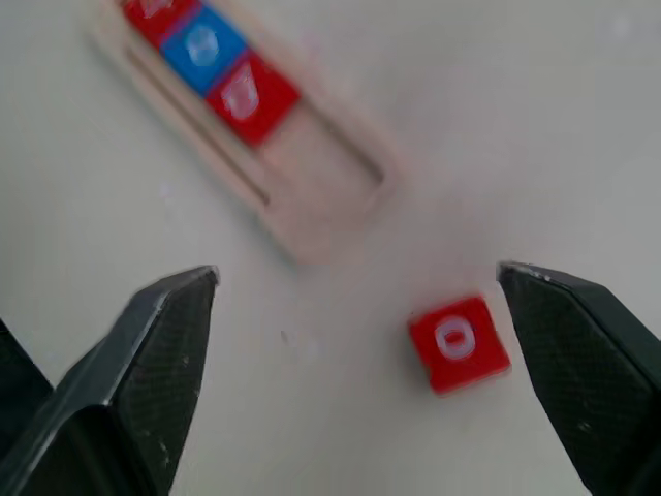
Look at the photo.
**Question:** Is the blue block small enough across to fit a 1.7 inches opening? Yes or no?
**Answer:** yes

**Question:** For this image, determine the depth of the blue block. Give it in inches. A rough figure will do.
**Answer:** 7 inches

